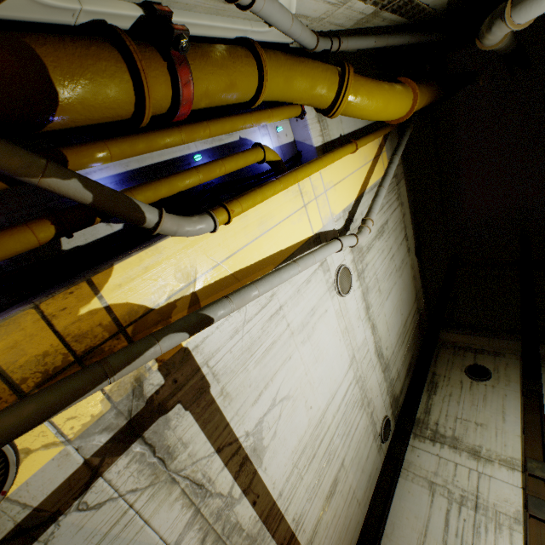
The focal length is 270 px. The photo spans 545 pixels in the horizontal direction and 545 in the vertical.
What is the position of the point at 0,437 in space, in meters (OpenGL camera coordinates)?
(-1.97, -1.19, -1.97)

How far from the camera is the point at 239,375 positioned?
14.1 ft

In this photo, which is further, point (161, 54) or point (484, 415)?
point (484, 415)

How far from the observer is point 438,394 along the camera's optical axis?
10430mm

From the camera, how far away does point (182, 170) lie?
369cm

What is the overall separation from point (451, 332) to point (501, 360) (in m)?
2.27

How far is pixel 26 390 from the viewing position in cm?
243

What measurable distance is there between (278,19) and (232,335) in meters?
4.33

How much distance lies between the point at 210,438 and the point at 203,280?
2.25 metres

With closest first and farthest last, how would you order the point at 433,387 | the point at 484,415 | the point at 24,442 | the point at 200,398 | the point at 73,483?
the point at 24,442, the point at 73,483, the point at 200,398, the point at 484,415, the point at 433,387

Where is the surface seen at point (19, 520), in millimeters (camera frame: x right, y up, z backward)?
(-2217, -2172, -2385)

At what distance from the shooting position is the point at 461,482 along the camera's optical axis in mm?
7910

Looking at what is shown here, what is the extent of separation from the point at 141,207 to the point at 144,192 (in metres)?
0.57

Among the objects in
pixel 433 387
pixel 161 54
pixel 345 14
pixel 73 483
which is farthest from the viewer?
pixel 433 387

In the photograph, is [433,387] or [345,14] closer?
[345,14]

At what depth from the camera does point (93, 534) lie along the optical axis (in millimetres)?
2801

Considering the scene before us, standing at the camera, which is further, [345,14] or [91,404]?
[345,14]

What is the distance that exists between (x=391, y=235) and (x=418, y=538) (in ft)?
28.4

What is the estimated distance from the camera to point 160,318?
3340 millimetres

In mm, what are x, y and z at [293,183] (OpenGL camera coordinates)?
(362, 1544, -4727)

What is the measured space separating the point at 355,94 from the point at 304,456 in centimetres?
737

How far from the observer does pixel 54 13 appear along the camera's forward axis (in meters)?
2.46

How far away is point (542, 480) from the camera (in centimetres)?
732
